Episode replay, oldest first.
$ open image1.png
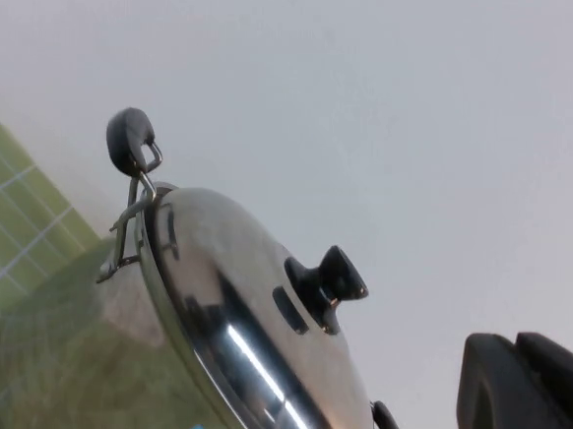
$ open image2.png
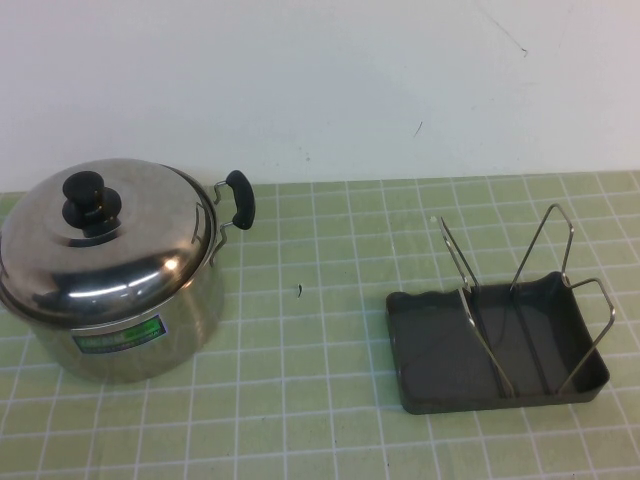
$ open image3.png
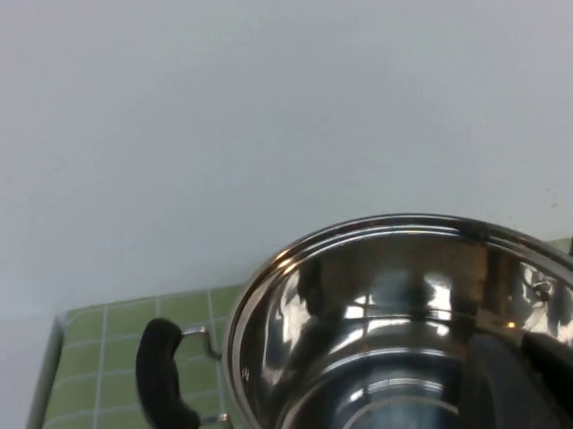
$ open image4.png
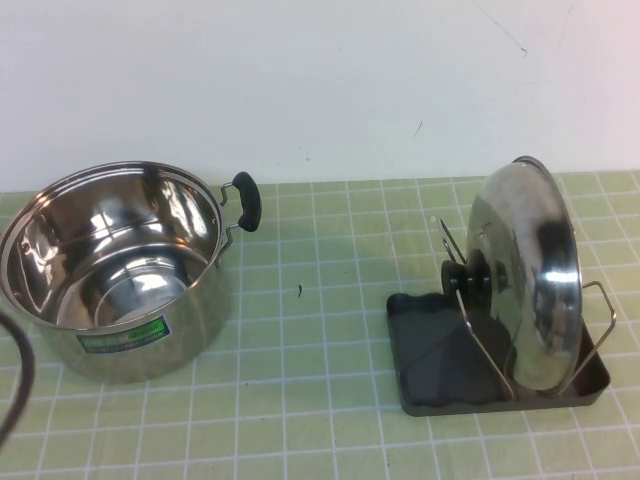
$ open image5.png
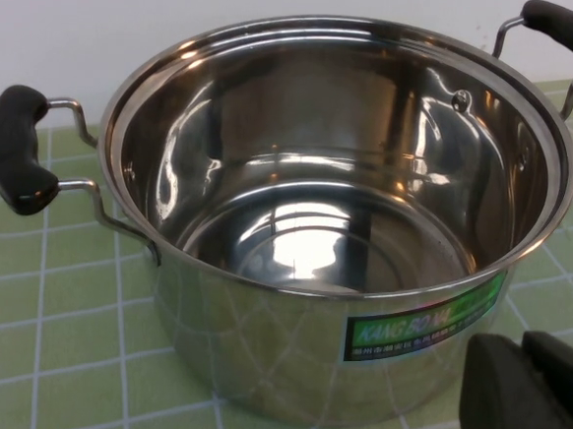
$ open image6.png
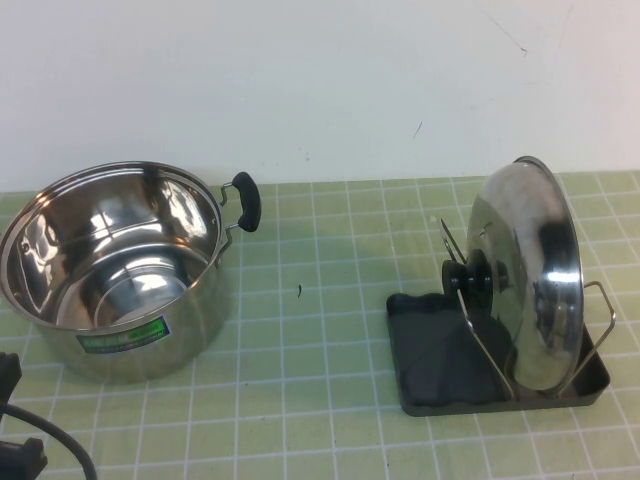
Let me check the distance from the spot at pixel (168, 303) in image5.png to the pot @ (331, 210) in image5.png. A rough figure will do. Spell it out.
eighteen centimetres

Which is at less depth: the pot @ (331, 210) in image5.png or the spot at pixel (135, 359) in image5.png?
the spot at pixel (135, 359) in image5.png

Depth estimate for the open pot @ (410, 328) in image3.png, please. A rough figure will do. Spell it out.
forty-seven centimetres

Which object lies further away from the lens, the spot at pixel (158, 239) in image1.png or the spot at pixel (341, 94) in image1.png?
the spot at pixel (341, 94) in image1.png

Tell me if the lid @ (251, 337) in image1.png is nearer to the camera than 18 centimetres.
no

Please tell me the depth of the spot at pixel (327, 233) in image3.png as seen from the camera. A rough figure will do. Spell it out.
forty-two centimetres

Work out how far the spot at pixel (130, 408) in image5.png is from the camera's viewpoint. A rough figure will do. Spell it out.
thirty-three centimetres

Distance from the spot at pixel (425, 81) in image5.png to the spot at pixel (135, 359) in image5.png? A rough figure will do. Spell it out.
twenty-five centimetres

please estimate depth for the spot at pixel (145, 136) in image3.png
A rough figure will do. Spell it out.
forty-seven centimetres

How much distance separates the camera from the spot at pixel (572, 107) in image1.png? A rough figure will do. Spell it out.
fifty-three centimetres

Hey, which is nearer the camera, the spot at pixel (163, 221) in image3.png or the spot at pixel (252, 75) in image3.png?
the spot at pixel (252, 75) in image3.png

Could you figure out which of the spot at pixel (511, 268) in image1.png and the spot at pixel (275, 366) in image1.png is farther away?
the spot at pixel (511, 268) in image1.png

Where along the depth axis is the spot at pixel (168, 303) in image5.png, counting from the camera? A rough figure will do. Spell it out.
twenty-nine centimetres

